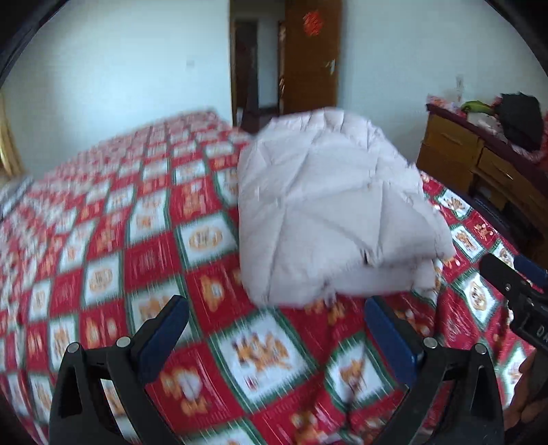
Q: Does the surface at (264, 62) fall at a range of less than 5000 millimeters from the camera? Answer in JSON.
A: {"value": true}
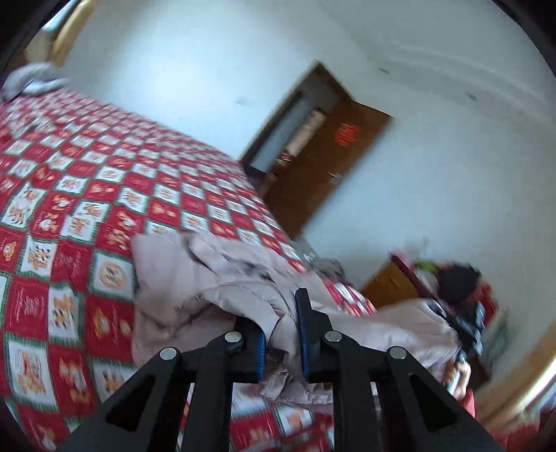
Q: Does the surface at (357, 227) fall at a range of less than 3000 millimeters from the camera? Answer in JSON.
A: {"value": true}
